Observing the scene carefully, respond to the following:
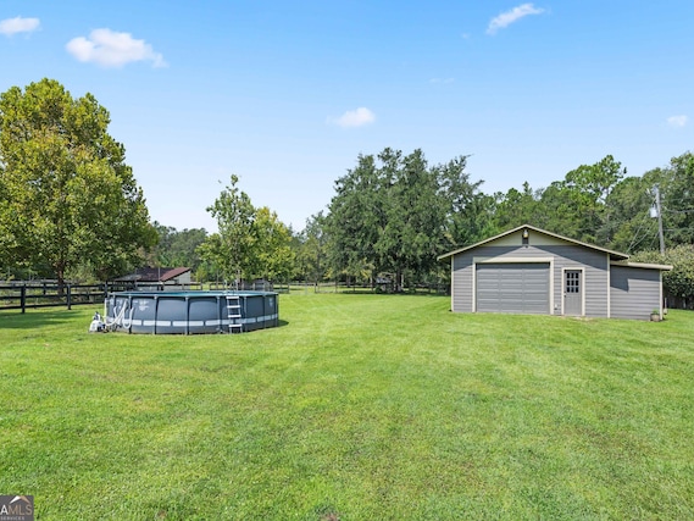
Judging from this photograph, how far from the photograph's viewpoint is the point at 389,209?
3316cm

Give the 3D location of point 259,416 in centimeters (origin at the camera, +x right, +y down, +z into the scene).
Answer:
(-104, 186, 476)

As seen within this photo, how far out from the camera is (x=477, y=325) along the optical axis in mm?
13568

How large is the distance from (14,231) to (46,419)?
887 inches

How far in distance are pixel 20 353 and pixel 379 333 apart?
26.4 ft

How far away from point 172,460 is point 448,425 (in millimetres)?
2890

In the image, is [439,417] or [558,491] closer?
[558,491]

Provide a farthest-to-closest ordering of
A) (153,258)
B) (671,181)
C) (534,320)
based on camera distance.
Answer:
(153,258) > (671,181) > (534,320)

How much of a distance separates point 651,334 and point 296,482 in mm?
12607

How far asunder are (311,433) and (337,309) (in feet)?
50.1

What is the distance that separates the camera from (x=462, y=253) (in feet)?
60.8

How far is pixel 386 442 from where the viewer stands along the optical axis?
410 cm

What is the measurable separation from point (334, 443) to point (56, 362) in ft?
18.8

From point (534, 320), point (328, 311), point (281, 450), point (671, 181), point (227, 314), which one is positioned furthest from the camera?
point (671, 181)

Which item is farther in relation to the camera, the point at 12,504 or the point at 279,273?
the point at 279,273

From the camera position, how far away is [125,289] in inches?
902

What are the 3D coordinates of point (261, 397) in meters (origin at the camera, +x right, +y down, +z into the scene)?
(-1.17, 1.88, 5.51)

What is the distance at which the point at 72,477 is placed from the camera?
3.24 meters

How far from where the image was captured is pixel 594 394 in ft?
19.2

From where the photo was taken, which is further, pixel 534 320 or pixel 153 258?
pixel 153 258

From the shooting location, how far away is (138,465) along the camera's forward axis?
3487 millimetres

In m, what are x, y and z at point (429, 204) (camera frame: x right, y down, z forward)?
(6.64, -4.48, 32.11)

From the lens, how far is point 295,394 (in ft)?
18.5
